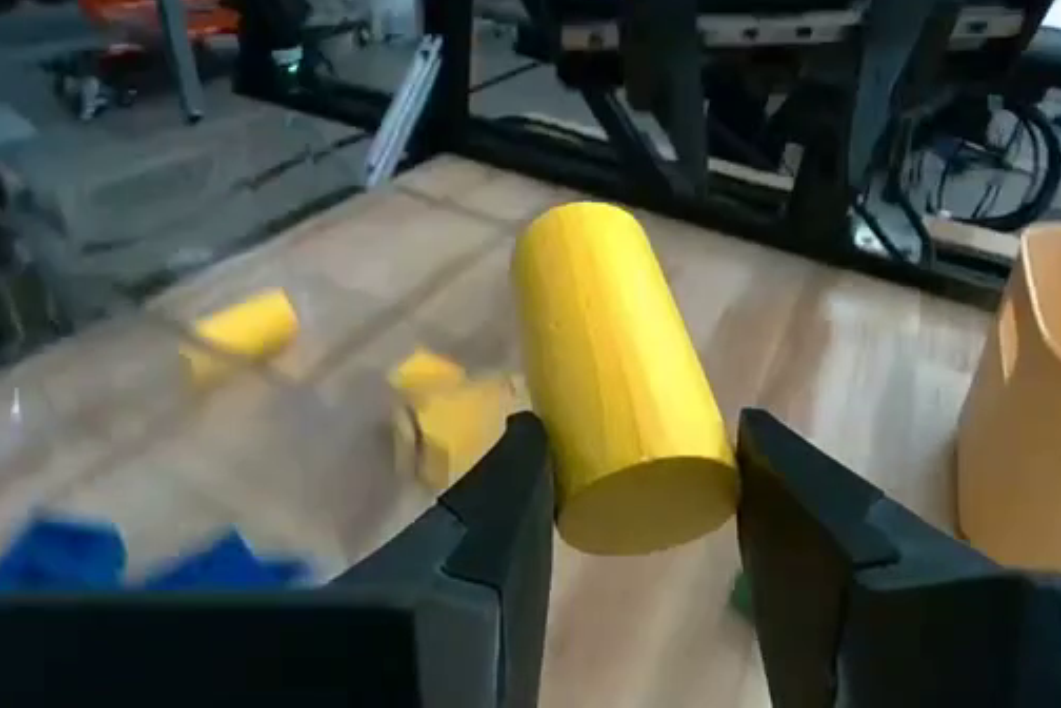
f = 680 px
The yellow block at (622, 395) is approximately 1.0 inches in width.
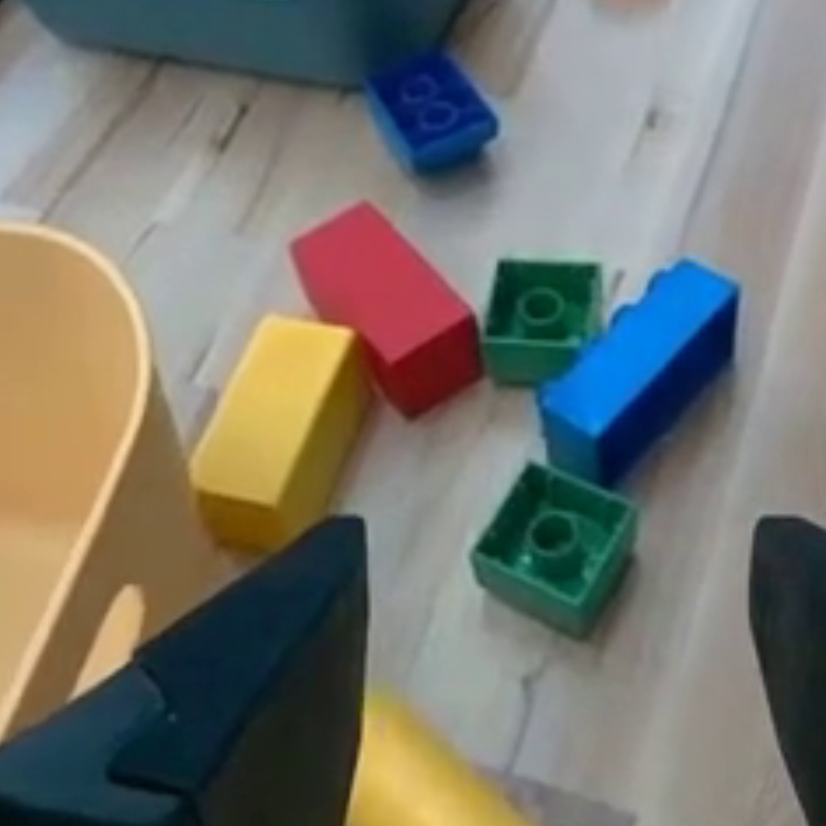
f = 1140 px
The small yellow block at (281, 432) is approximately 1.5 inches in width.
